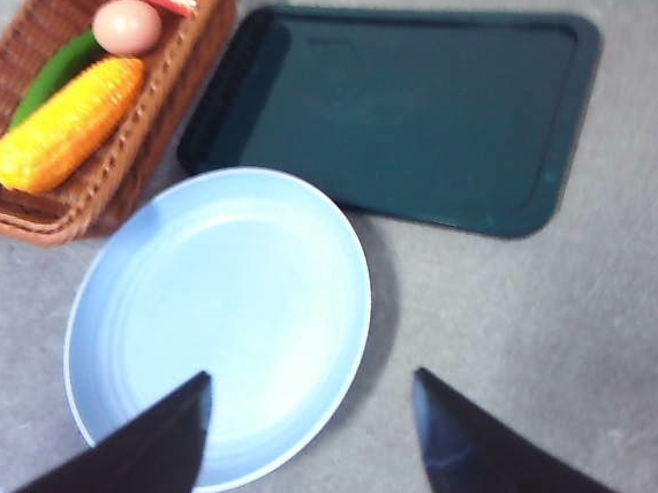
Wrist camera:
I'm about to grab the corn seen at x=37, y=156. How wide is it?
Just about 5.0cm.
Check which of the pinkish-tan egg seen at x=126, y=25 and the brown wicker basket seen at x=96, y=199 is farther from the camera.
The pinkish-tan egg is the more distant one.
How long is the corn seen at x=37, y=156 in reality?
It's about 13.7cm long.
